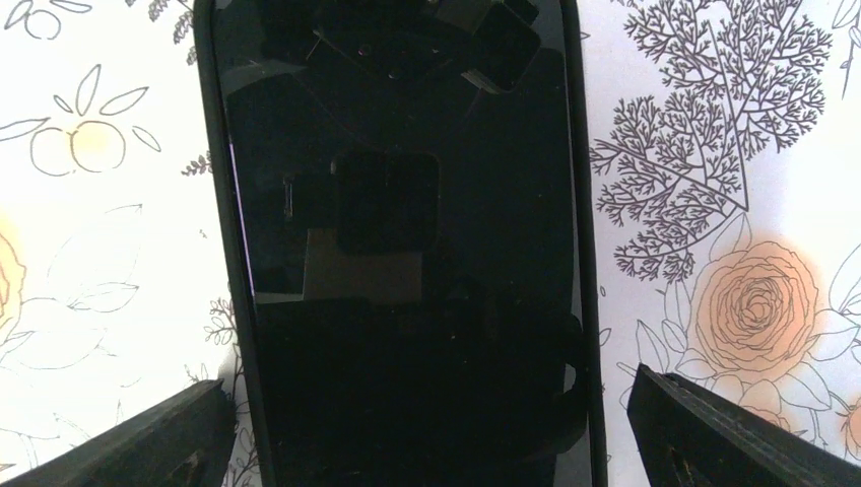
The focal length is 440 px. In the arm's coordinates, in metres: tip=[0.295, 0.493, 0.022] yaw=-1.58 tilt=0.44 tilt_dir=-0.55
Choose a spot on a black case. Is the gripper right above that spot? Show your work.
Black case: at (406, 204)
Going straight down, the gripper lands at: (431, 384)
Error right in the image ≈ -0.005 m
Error up in the image ≈ 0.043 m
Image right, in the arm's axes = (cos(yaw), sin(yaw)) = (cos(-1.58), sin(-1.58)) = (-0.009, -1.000)
Image up, in the arm's axes = (-sin(yaw), cos(yaw)) = (1.000, -0.009)
Move = error right · image right + error up · image up = -0.005 · (-0.009, -1.000) + 0.043 · (1.000, -0.009) = (0.043, 0.005) m
New position = tip + move = (0.295, 0.493) + (0.043, 0.005) = (0.338, 0.498) m
Length of the move = √(0.043² + 0.005²) = 0.043 m
Lined up (within 0.02 m)? 0.043 ≥ 0.02, so no
